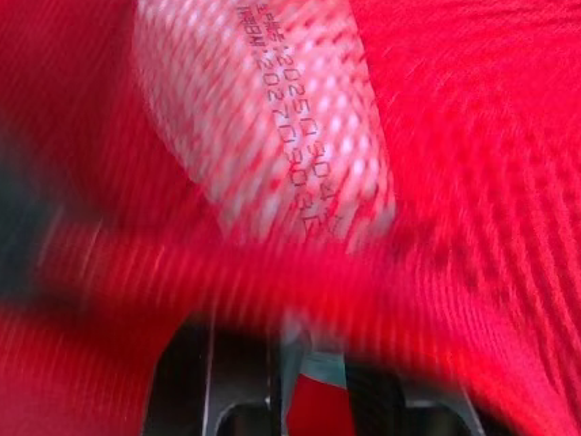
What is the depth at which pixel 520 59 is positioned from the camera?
12.0cm

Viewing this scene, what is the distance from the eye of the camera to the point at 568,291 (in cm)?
9.7

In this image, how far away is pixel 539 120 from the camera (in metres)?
0.112

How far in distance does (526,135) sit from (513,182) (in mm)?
12

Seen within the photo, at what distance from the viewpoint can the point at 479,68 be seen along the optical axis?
11.7 cm

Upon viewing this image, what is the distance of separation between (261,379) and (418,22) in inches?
3.64

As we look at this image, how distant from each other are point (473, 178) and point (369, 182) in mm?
28

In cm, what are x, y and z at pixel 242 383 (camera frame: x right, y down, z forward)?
(-0.6, 1.9, 6.1)

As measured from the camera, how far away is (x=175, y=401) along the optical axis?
6.0 centimetres

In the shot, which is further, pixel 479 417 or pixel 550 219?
pixel 550 219

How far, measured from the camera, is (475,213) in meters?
0.100

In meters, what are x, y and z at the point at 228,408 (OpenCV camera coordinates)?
(-0.007, 0.021, 0.059)

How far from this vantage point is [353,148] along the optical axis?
85 mm

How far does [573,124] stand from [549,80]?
0.46 inches

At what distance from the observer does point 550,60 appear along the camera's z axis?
121mm

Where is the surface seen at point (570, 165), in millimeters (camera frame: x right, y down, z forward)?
(54, -10, 108)

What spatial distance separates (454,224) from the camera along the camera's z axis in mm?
98

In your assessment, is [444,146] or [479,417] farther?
[444,146]

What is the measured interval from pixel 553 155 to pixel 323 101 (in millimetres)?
51
